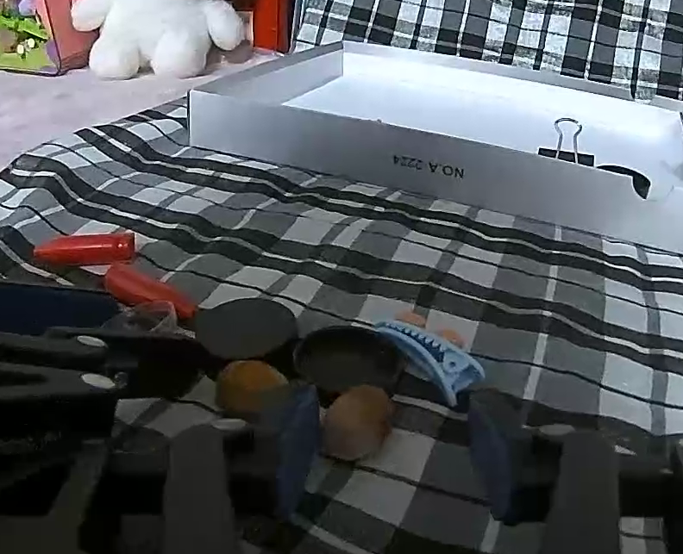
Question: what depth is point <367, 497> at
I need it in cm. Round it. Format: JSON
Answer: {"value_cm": 16}

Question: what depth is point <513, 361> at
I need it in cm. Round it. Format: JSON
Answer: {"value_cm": 21}

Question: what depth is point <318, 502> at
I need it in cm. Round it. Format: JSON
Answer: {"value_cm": 16}

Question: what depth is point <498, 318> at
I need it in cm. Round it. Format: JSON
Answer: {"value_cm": 23}

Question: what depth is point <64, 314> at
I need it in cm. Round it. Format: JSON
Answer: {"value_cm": 17}

